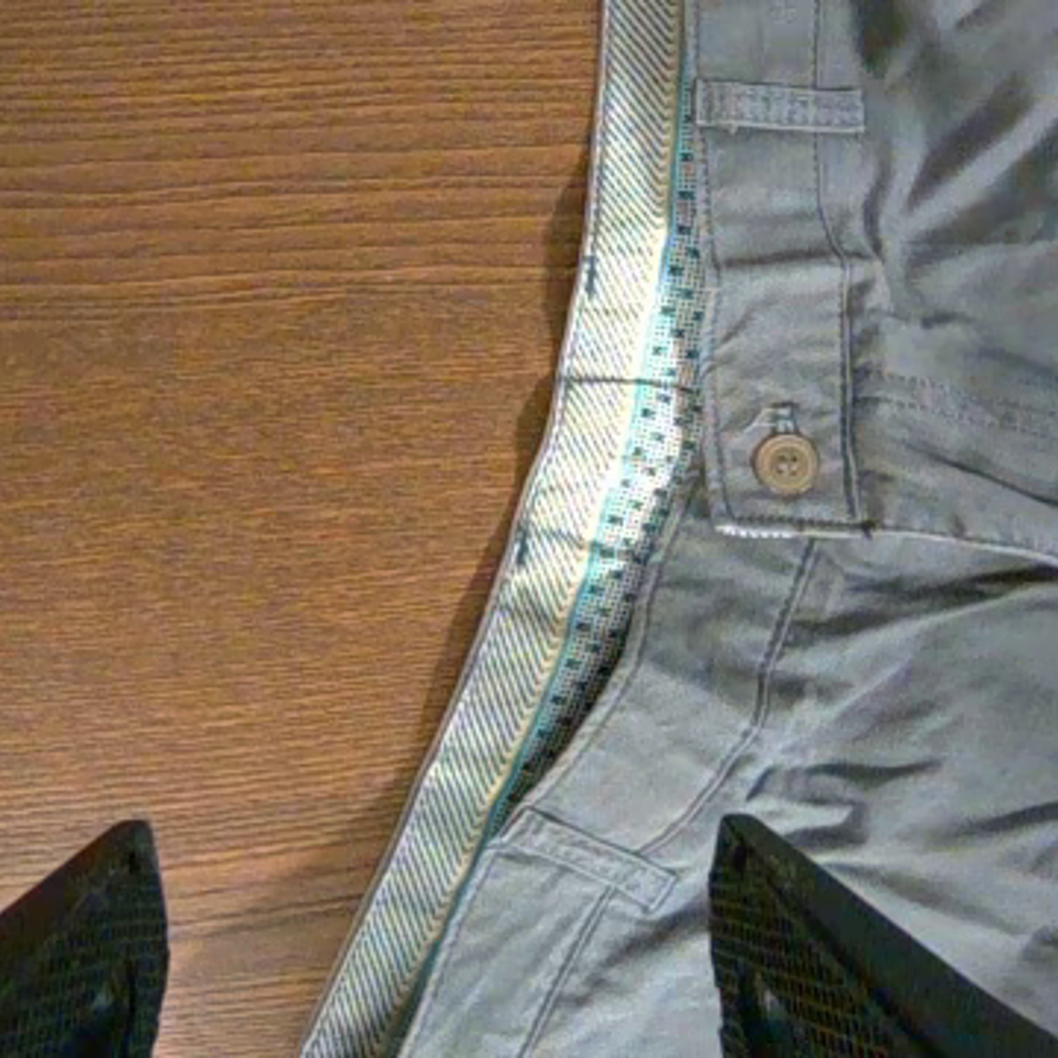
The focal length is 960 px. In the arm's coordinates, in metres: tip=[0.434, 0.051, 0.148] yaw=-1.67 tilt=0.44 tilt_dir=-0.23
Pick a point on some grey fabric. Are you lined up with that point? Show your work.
Grey fabric: at (1006, 659)
Where the gripper would land: (404, 650)
Offset right in the image ≈ 0.167 m
Offset up in the image ≈ -0.003 m
Image right, in the arm's axes = (cos(yaw), sin(yaw)) = (cos(-1.67), sin(-1.67)) = (-0.099, -0.995)
Image up, in the arm's axes = (-sin(yaw), cos(yaw)) = (0.995, -0.099)
Move = offset right × image right + offset up × image up = 0.167 × (-0.099, -0.995) + (-0.003) × (0.995, -0.099) = (-0.020, -0.166) m
New position = tip + move = (0.434, 0.051) + (-0.020, -0.166) = (0.414, -0.115) m
Distance to move = √((-0.020)² + (-0.166)²) = 0.167 m
Lined up (within 0.02 m)? 0.167 ≥ 0.02, so no
